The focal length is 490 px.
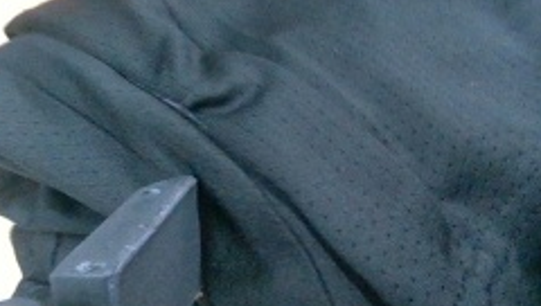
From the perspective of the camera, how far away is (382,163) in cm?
9.6

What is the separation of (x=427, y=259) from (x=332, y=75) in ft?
0.148

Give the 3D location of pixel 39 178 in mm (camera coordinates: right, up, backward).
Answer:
(-40, -5, -92)

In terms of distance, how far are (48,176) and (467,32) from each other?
96mm

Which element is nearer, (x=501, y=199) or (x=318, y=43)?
(x=501, y=199)

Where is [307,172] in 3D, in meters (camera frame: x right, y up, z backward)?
(0.007, -0.004, -0.095)

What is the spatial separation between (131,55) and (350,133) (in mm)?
45

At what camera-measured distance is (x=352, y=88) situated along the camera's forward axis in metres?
0.106

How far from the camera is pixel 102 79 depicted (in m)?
0.094

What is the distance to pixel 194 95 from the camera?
91mm

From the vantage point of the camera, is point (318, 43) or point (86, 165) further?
point (318, 43)

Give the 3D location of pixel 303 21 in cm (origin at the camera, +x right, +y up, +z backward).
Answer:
(0.8, 3.2, -12.0)

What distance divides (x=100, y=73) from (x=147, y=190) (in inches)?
0.97

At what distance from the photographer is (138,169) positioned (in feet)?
0.302

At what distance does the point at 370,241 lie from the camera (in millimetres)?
87

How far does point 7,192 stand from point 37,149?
0.81 inches

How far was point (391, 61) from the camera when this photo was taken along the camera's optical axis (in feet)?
0.357

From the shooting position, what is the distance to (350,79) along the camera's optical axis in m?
0.107

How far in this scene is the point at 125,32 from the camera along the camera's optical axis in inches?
4.03

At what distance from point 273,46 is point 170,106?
0.109 ft
